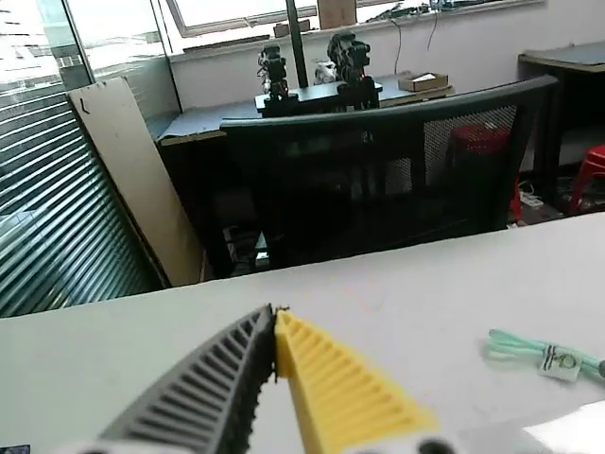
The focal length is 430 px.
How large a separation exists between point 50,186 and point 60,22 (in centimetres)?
47.8

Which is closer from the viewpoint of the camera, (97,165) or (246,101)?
(97,165)

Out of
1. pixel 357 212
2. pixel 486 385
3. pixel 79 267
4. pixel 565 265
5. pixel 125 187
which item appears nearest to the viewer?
pixel 486 385

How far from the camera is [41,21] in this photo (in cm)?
100.8

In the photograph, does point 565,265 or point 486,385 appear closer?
point 486,385

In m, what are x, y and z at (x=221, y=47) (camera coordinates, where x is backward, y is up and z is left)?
(-2.085, 0.871, 0.393)

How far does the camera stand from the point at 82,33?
1.206 meters

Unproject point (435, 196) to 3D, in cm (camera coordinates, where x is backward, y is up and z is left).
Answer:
(-69.4, 5.0, -21.6)

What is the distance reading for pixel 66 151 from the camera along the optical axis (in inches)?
40.01

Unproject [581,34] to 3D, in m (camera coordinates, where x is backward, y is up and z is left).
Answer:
(-2.226, 1.007, -1.462)

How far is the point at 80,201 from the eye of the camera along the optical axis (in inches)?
40.88

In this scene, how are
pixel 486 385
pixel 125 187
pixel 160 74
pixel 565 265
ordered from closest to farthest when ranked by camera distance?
pixel 486 385 → pixel 565 265 → pixel 125 187 → pixel 160 74

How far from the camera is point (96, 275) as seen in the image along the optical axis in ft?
3.428

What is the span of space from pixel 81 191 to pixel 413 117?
2.725 ft

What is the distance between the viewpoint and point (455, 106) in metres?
0.608

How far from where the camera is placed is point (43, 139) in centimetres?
93.2

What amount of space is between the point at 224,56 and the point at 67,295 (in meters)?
1.546

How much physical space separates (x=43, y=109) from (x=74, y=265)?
354 mm

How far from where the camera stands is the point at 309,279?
0.525 m

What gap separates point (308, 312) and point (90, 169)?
2.897 ft

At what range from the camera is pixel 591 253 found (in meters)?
0.472

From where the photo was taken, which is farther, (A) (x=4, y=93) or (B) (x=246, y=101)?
(B) (x=246, y=101)
